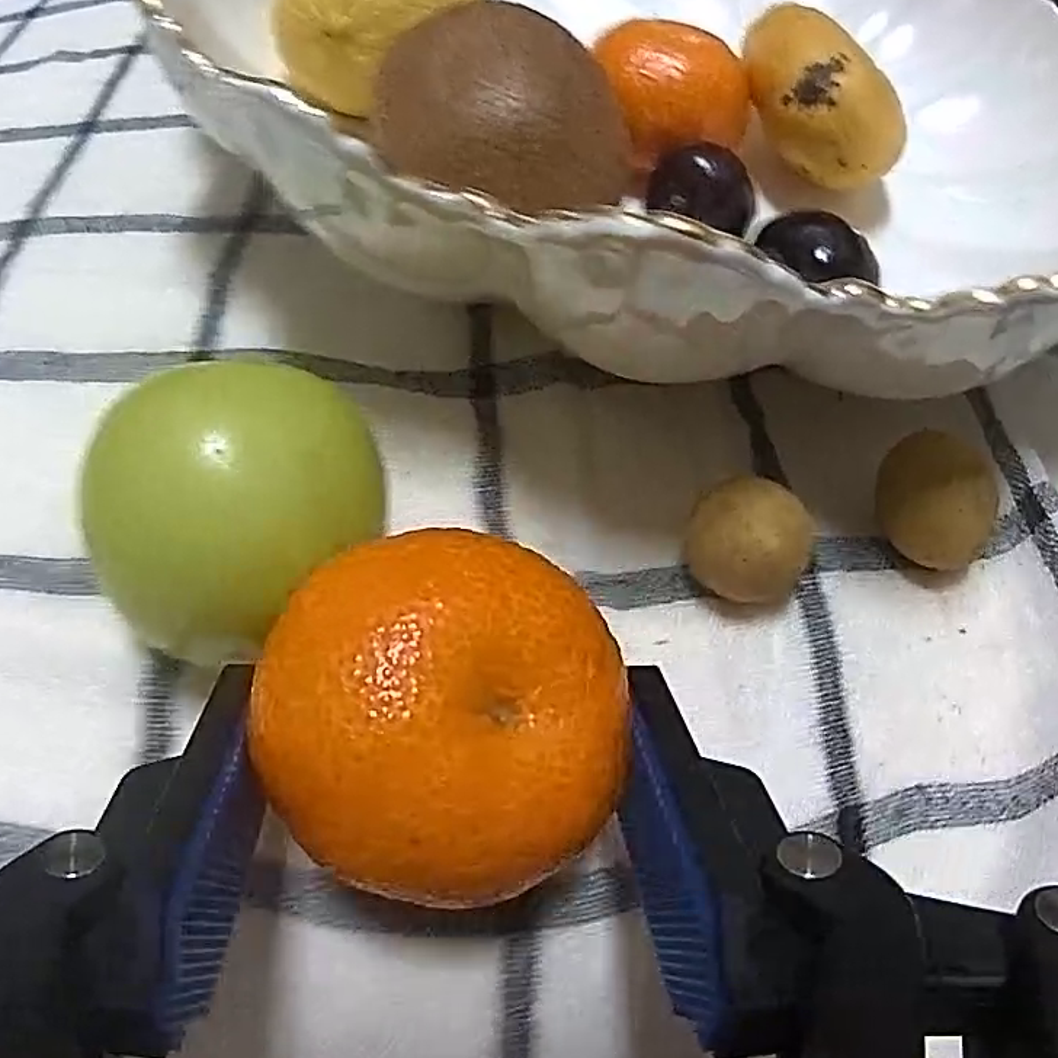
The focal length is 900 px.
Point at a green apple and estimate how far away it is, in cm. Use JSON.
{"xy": [227, 478], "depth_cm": 11.9}
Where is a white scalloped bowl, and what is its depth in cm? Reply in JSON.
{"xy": [1034, 210], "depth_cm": 20.2}
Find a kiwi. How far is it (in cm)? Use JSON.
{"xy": [493, 105], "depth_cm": 16.7}
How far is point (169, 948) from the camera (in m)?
0.07
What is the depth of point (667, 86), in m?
0.20
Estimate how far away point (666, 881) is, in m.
0.08
